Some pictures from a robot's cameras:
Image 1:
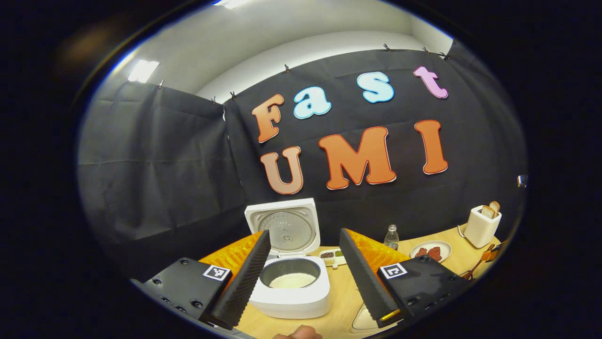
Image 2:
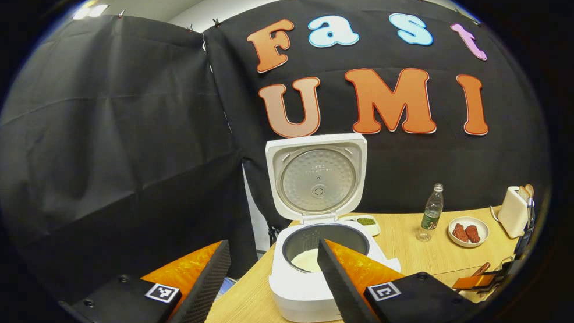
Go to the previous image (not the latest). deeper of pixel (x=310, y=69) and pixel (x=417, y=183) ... Pixel (x=310, y=69).
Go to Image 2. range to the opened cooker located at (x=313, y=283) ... 9.8 inches.
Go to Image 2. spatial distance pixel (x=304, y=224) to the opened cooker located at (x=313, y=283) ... 9.9 inches.
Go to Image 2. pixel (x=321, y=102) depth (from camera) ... 30.6 inches.
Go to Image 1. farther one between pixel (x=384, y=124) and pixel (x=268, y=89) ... Pixel (x=268, y=89).
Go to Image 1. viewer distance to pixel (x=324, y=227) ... 32.9 inches.
